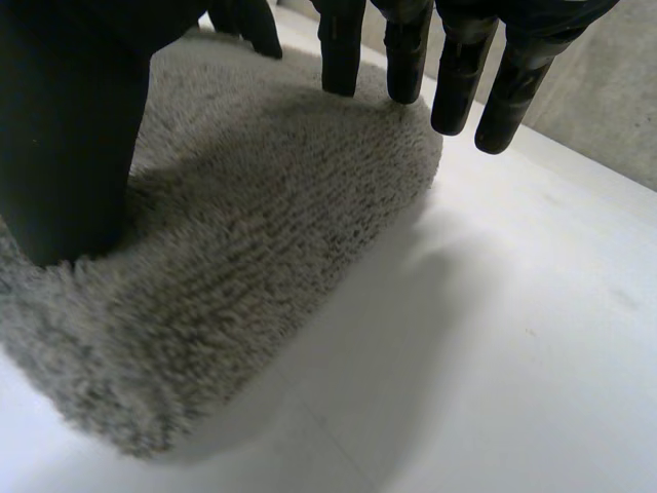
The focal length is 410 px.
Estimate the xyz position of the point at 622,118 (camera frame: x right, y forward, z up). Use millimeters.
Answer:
(359, 482, 150)

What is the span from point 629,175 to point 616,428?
1.244 feet

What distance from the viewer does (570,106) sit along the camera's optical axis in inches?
20.35

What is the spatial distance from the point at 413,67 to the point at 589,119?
0.363 meters

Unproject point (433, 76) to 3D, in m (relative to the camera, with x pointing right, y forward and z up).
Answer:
(0.171, 0.633, 0.262)

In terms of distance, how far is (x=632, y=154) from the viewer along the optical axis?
48.3cm

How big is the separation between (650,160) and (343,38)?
41.8 centimetres

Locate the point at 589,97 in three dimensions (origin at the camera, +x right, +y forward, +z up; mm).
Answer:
(331, 500, 183)

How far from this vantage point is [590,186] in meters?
0.428

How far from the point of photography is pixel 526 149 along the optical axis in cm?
46.6

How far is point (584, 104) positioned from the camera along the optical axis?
506 millimetres

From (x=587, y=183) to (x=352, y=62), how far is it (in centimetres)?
30.1

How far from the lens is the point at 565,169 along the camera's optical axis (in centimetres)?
44.5

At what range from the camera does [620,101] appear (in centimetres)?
48.0

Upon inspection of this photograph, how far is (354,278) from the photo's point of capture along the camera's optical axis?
0.901ft

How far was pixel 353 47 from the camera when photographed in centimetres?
29.8
